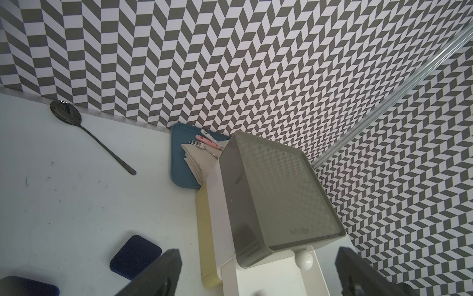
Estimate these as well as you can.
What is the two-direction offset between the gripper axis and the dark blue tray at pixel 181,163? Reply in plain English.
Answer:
It's 18.0 centimetres left and 12.3 centimetres down in the gripper's frame.
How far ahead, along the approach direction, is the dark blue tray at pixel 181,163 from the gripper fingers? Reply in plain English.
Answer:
About 32.3 centimetres along the axis.
